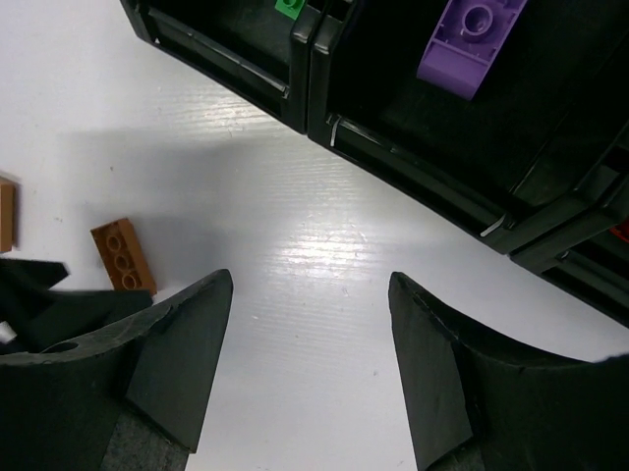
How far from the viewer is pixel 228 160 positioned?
0.254 m

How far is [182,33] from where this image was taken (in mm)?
200

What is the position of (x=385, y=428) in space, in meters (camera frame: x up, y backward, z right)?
(-0.133, -0.262, 0.044)

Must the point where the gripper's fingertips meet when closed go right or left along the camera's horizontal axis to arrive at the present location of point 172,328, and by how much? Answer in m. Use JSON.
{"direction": "left", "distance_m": 0.032}

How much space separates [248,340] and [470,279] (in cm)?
16.0

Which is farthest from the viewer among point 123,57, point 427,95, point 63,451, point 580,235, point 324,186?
point 123,57

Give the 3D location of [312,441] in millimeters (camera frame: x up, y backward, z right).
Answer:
(-154, -284, -7)

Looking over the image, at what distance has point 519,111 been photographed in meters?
0.197

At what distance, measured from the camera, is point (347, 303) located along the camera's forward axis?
25.1 centimetres

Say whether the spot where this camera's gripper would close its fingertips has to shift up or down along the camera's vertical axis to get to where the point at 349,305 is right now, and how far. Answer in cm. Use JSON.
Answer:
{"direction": "down", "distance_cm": 2.8}

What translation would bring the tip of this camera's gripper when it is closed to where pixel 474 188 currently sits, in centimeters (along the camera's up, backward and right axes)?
(3.9, -2.7, 7.5)

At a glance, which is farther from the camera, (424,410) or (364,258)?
(364,258)

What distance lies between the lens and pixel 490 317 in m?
0.224

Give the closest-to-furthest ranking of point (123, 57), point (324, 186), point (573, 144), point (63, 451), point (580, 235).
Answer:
point (63, 451) → point (580, 235) → point (573, 144) → point (324, 186) → point (123, 57)

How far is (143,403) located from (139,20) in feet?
0.674

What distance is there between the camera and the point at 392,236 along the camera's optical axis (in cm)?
23.2

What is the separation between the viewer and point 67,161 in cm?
29.6

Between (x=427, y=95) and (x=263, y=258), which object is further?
(x=263, y=258)

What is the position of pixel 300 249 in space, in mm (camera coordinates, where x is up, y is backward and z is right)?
(-10, -252, -14)

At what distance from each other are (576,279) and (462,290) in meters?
0.063

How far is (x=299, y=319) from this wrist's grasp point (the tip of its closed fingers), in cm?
12.2

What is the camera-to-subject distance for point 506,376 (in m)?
0.053

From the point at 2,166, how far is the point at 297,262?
0.887ft

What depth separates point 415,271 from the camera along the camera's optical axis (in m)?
0.232

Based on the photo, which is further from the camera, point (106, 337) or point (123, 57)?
point (123, 57)

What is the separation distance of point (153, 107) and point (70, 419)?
24.6 cm

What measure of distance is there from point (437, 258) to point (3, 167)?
1.163 ft
